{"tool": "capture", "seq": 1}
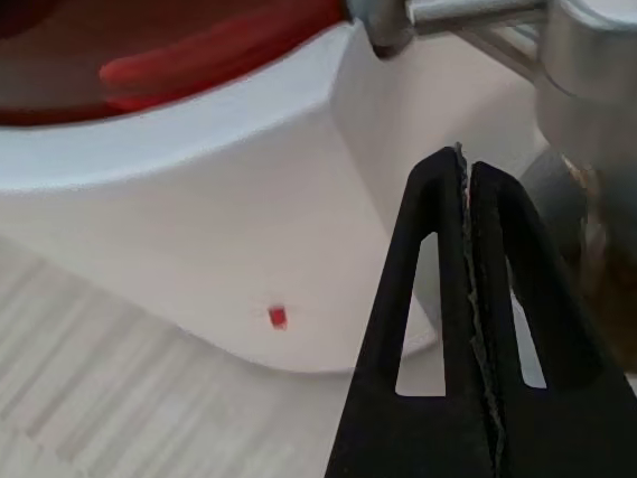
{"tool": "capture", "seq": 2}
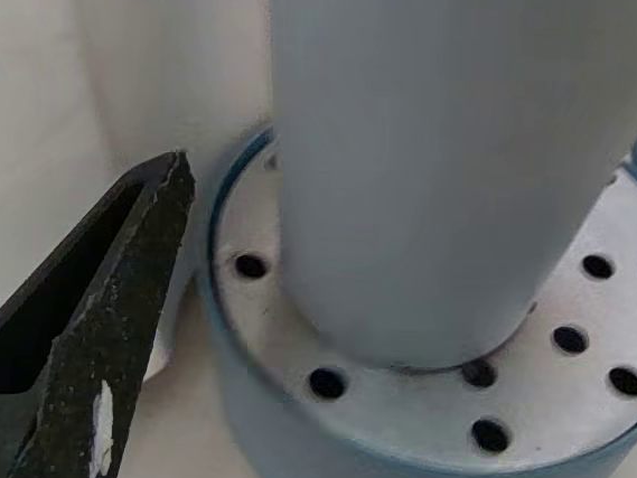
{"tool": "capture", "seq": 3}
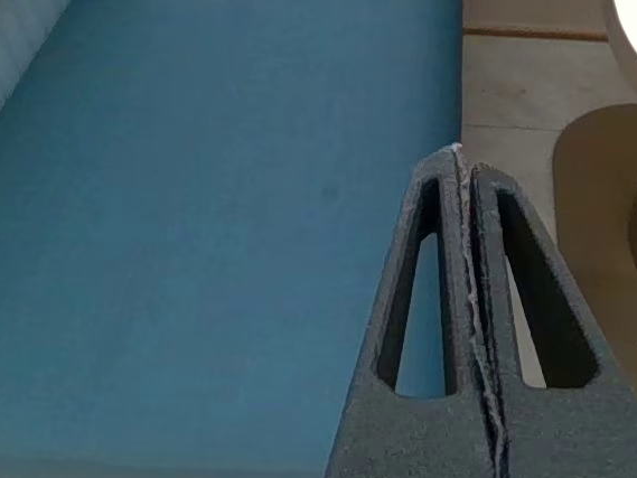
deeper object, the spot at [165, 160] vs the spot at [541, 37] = the spot at [541, 37]
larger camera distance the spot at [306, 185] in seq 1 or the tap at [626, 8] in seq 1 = the spot at [306, 185] in seq 1
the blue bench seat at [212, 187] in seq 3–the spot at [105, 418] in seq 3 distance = 23 centimetres
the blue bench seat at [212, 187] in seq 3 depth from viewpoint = 68 centimetres
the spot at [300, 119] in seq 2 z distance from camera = 11 centimetres
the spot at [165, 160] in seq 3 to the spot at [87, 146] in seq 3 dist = 8 centimetres
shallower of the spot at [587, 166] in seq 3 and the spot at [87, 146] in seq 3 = the spot at [87, 146] in seq 3
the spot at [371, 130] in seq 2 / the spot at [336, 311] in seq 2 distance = 5 centimetres
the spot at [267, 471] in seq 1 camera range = 35 centimetres
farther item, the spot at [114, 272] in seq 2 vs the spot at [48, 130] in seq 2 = the spot at [48, 130] in seq 2
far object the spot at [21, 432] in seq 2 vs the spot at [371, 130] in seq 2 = the spot at [371, 130] in seq 2
